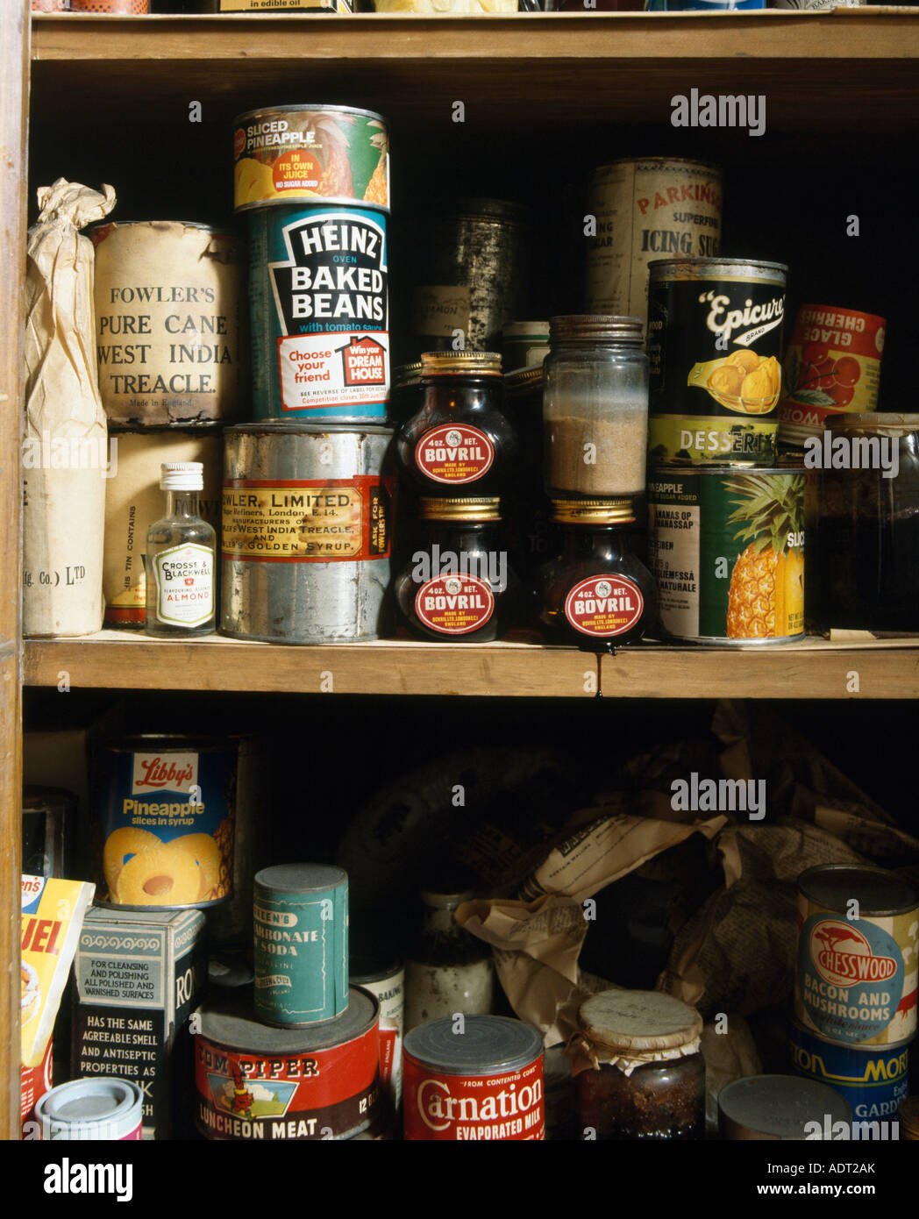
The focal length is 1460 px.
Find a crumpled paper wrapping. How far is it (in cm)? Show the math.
Position in the image: (62, 416)
Endpoints: (62, 178), (62, 631)
Size in the image = 631 − 178 = 453 px
Actual size ≈ 23.7 cm
Depth = focal length × actual size ÷ size in the image = 1460 × 23.7 ÷ 453 = 76.4 cm
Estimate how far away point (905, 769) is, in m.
0.988
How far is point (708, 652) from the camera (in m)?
0.751
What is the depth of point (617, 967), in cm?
85.0
